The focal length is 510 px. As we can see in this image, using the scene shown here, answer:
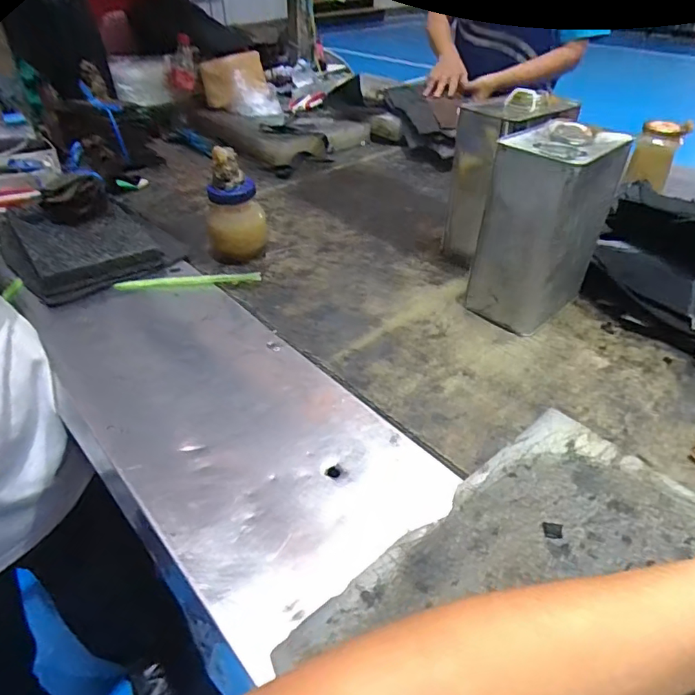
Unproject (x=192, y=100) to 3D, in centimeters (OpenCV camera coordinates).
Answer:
(-39.4, -62.8, 129.6)

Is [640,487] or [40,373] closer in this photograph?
[640,487]

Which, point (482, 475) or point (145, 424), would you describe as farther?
point (145, 424)

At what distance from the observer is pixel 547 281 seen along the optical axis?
0.635m

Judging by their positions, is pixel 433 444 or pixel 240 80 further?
pixel 240 80

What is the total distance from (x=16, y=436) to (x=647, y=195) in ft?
3.432

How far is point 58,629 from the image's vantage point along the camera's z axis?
1102mm

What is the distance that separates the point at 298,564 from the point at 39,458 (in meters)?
0.351

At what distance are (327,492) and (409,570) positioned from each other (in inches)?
6.15

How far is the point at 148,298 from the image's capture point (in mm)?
711

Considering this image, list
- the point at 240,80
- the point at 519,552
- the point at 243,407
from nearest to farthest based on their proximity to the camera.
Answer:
the point at 519,552, the point at 243,407, the point at 240,80

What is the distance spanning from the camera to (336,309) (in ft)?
2.398

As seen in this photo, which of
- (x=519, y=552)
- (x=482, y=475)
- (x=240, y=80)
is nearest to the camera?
(x=519, y=552)

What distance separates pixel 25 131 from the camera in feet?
3.315

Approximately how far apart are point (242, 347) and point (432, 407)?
0.262 metres

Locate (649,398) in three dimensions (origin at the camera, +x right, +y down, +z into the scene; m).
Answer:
(0.347, 0.059, 0.587)

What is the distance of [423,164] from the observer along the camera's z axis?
1167 mm

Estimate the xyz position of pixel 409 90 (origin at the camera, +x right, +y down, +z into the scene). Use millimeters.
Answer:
(151, -622, 1236)

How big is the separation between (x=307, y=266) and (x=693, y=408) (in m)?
0.536

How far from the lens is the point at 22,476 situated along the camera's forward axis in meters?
0.574

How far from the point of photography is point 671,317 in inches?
25.76

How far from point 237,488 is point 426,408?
0.725 ft

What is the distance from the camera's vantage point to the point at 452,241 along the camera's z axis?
2.709ft
